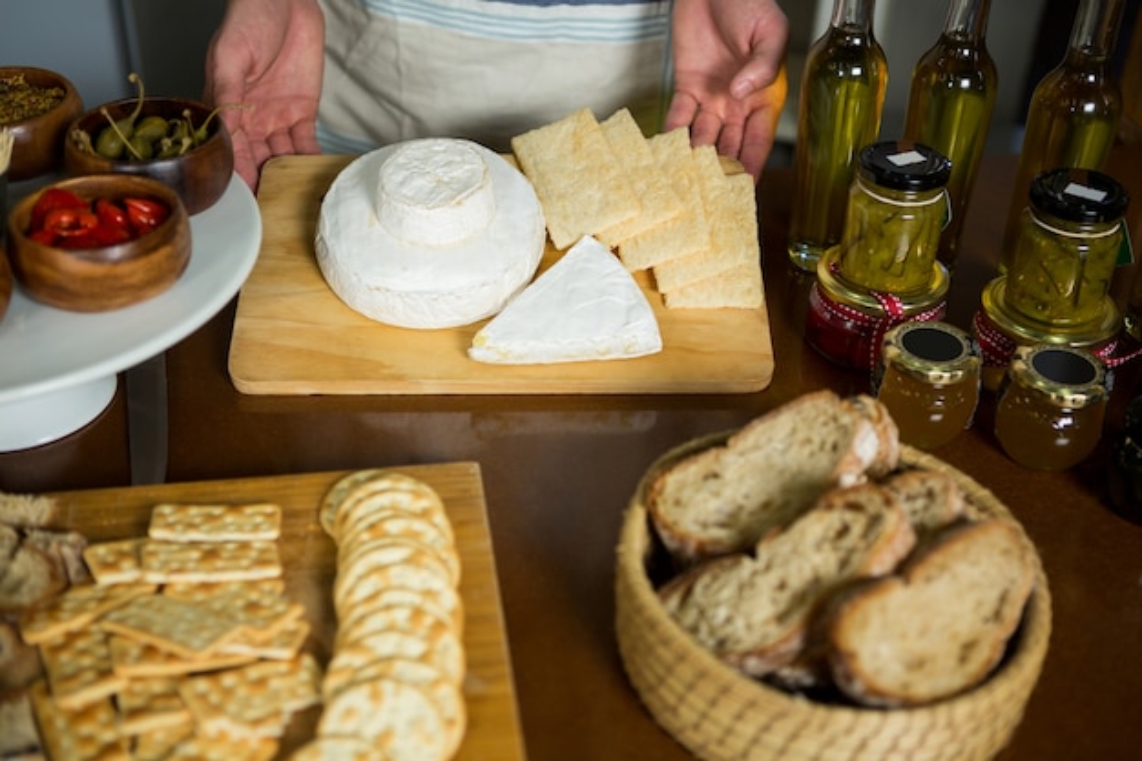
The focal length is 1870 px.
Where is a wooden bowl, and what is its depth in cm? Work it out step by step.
Location: (174, 172)
Opposite edges: (68, 132), (232, 166)
Size in pixels = sqrt((232 - 68)^2 + (166 - 132)^2) = 167 px
Physical size ≈ 9.8 cm
Distance = focal length * physical size / size in pixels = 1870 * 9.8 / 167 = 109.7 cm
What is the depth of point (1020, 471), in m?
1.07
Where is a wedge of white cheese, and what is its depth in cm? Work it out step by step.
Location: (573, 314)
Opposite edges: (469, 347), (644, 296)
Size in pixels = sqrt((644 - 469)^2 + (347 - 296)^2) = 182 px
Physical size ≈ 11.0 cm
Distance = focal length * physical size / size in pixels = 1870 * 11.0 / 182 = 113.0 cm
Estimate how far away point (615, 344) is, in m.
1.12
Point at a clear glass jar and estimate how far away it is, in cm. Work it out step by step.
Location: (1068, 249)
Opposite edges: (1046, 325), (1088, 170)
Size in pixels = sqrt((1088 - 1046)^2 + (325 - 170)^2) = 161 px
Physical size ≈ 9.1 cm
Distance = focal length * physical size / size in pixels = 1870 * 9.1 / 161 = 105.7 cm
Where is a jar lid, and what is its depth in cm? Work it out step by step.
Location: (1048, 331)
Opposite edges: (984, 309), (1117, 333)
Size in pixels = sqrt((1117 - 984)^2 + (333 - 309)^2) = 135 px
Physical size ≈ 7.8 cm
Distance = focal length * physical size / size in pixels = 1870 * 7.8 / 135 = 108.0 cm
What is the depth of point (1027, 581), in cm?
87.0
